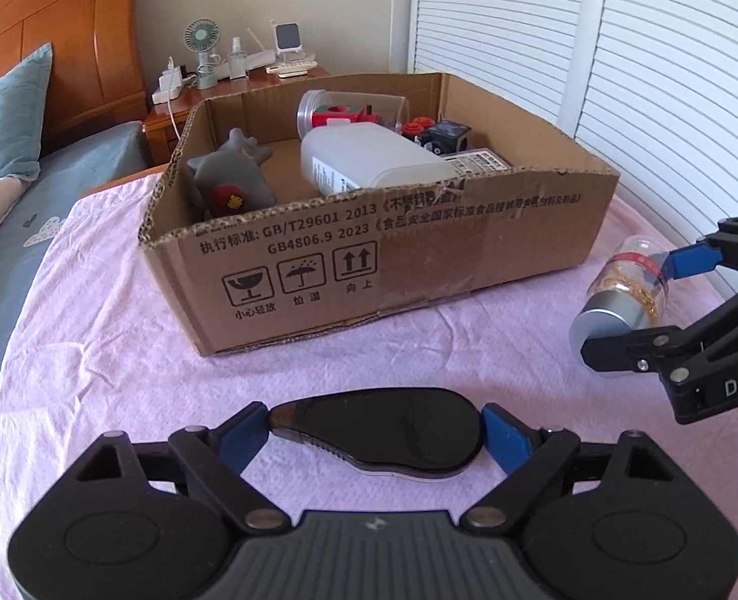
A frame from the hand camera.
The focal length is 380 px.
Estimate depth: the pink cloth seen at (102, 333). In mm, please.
Approx. 193 millimetres
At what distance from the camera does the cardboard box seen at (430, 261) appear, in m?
Approx. 0.181 metres
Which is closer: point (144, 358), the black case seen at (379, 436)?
The black case seen at (379, 436)
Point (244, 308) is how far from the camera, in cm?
Approx. 16.4 centimetres
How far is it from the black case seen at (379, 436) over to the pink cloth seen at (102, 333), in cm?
Approx. 18.6 centimetres
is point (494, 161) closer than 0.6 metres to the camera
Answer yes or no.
Yes
